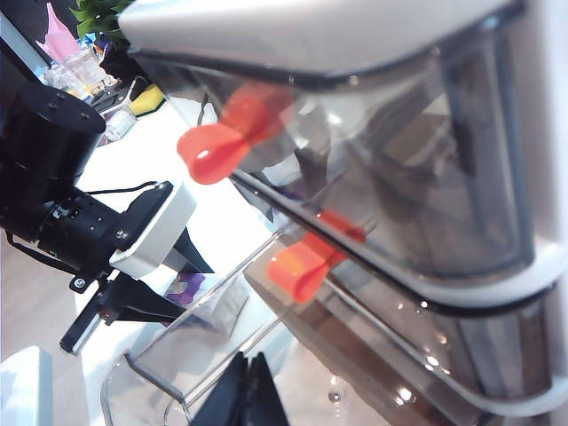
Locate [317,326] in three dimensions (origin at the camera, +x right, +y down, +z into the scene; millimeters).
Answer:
(14, 58, 205)

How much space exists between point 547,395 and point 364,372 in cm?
9.4

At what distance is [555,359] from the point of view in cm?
8.8

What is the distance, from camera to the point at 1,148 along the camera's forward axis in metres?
0.273

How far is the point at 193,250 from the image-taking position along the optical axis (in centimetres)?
37.3

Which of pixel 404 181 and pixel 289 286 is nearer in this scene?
pixel 404 181

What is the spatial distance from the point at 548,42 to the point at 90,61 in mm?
1394

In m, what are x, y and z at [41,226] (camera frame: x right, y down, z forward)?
(-0.187, 0.011, 0.306)

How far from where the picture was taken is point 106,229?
0.967ft

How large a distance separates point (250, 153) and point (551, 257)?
0.065 m

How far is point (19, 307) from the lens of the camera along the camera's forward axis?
6.847 feet

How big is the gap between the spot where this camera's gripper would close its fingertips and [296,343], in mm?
228

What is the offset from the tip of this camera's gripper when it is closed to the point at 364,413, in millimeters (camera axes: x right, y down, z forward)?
(56, 90, 160)

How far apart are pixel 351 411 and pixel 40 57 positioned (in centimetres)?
309.1

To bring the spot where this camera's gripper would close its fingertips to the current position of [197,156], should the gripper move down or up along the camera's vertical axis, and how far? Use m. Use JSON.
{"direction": "up", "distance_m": 0.050}

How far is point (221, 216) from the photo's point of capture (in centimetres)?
48.6

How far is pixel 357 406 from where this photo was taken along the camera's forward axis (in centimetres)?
26.0

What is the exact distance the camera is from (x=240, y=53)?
0.066 metres

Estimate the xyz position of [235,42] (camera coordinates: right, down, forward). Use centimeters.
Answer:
(-0.9, -2.7, 6.5)

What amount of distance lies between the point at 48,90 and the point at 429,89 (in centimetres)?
30.3

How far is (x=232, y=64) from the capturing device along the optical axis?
0.070 m

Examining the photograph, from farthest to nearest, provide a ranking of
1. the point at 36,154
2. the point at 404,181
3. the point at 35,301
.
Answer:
1. the point at 35,301
2. the point at 36,154
3. the point at 404,181

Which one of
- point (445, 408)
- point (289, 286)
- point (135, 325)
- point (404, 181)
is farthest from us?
point (135, 325)

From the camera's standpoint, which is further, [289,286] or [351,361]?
[351,361]

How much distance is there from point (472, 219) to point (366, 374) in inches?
5.47

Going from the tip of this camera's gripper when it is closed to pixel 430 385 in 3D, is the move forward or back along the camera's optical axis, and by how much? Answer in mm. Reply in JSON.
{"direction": "forward", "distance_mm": 62}

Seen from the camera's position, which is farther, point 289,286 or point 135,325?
point 135,325
